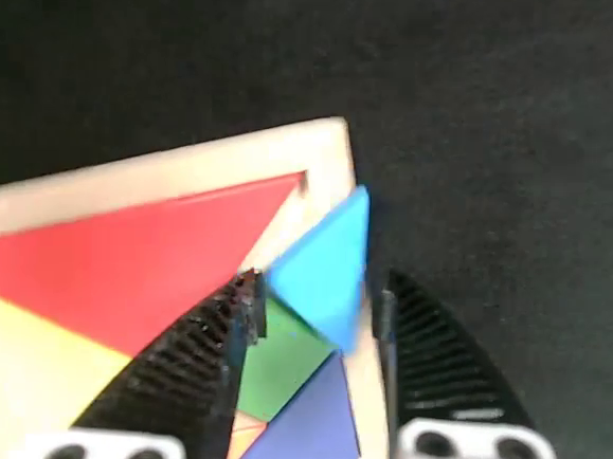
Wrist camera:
In this photo, does the spot at (449,264) lie less than 0.4 meters from the point the shot was taken from?
Answer: Yes
please estimate depth for the blue triangle at (324,256)
Report lengths in metres. Number only.
Answer: 0.135
checking depth order, the spot at (157,383) or the spot at (598,175) nearer the camera?
Answer: spot at (157,383)
What's the range from the camera to the spot at (452,164)? Report lengths in metres. Number only.
Answer: 0.141
Checking: how far is the spot at (306,18) from my camera right now? Report lengths in metres. Number only.
Answer: 0.121
I want to know how far the spot at (436,257) is from the camera. Report lengths in metres. Number only.
Answer: 0.151
